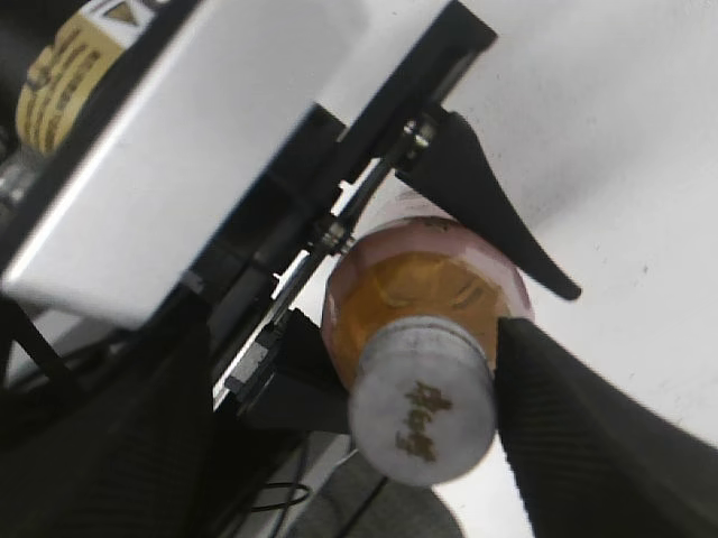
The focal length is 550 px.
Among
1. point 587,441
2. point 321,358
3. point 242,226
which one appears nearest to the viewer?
point 587,441

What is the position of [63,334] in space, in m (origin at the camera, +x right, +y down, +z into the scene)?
(-0.361, 0.105, 0.672)

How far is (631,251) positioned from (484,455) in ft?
0.788

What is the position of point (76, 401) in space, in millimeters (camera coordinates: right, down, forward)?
(-256, 138, 498)

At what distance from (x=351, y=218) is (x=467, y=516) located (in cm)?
26.4

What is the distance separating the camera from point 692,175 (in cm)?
29.7

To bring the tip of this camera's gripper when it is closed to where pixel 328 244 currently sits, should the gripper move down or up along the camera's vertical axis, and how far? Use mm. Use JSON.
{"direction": "up", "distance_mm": 26}

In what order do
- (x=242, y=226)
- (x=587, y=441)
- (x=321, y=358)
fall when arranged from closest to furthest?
(x=587, y=441) < (x=242, y=226) < (x=321, y=358)

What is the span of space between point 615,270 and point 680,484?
0.882ft

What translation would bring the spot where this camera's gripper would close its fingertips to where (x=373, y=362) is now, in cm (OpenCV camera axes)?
(0.3, -0.2, -1.1)

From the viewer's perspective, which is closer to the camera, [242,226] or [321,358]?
[242,226]

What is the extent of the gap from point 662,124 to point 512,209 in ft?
0.605

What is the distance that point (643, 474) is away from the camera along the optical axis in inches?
2.62

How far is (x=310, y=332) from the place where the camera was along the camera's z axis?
0.620ft

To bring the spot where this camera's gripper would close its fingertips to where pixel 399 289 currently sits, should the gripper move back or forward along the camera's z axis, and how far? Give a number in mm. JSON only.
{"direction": "forward", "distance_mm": 20}

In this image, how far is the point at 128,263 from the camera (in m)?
0.085

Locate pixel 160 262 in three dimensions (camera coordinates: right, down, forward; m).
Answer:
(-0.032, 0.002, 0.087)

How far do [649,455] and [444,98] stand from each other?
0.119 m

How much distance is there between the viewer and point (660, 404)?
31.8cm

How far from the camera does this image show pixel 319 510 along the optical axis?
1156mm

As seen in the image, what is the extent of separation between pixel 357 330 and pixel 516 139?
20.3 centimetres

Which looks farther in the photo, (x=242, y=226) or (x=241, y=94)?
(x=242, y=226)

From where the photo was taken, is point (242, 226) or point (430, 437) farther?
point (242, 226)

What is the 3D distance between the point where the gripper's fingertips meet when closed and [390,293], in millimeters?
26

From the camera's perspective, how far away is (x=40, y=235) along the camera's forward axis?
80 millimetres

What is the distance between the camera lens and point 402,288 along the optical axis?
14.2 cm

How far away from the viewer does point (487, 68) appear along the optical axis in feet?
0.999
